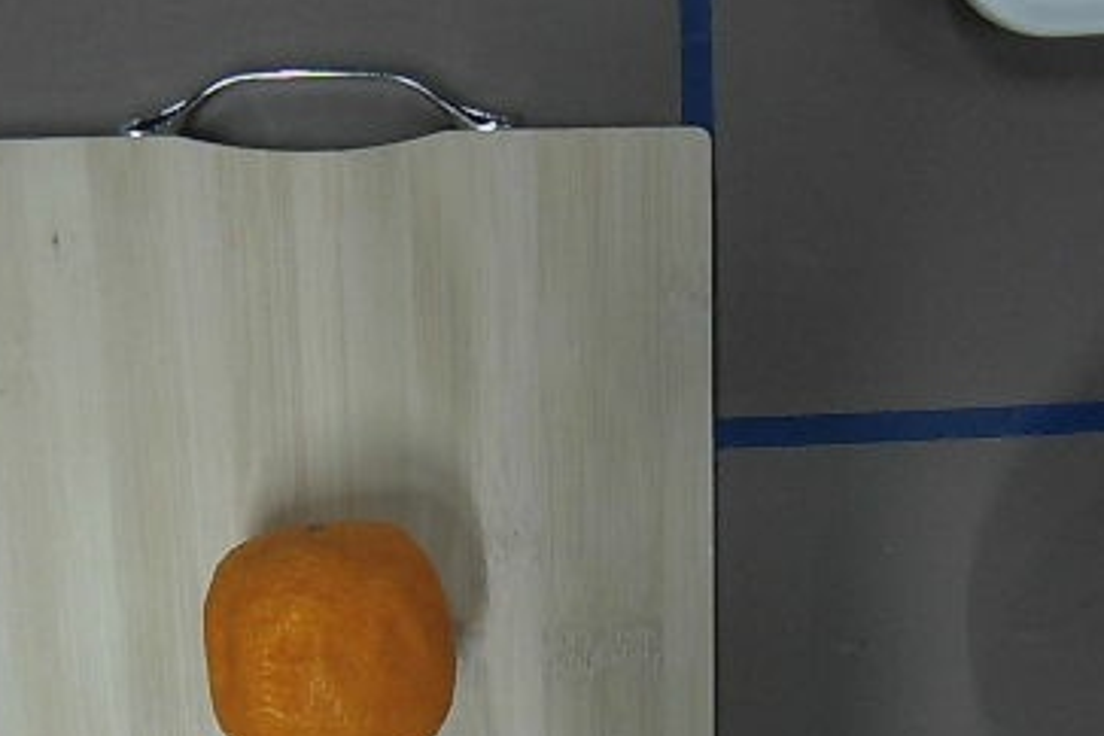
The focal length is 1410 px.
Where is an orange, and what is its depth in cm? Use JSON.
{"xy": [333, 649], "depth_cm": 37.9}
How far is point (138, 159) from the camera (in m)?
0.419
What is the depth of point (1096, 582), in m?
0.470
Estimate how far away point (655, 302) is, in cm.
43.3
